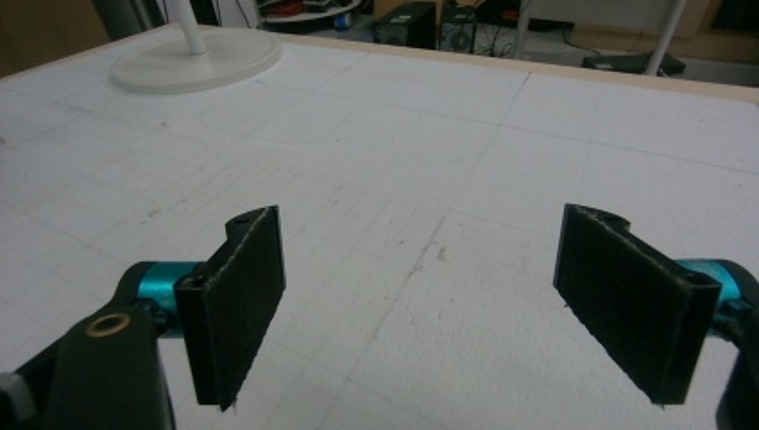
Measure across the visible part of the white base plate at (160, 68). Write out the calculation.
Real size ≈ 19.8 cm
Edges: (115, 79), (280, 43)
Size in pixels = sqrt((280 - 115)^2 + (79 - 43)^2) = 169 px
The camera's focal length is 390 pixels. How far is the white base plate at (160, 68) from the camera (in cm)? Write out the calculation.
Distance from the camera = focal length * real size / size in pixels = 390 * 19.8 / 169 = 45.7 cm
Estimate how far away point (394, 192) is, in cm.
27.2
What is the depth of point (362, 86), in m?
0.41
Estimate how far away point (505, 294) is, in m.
0.20
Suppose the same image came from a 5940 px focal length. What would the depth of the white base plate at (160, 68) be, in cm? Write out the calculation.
Distance from the camera = focal length * real size / size in pixels = 5940 * 19.8 / 169 = 695.9 cm
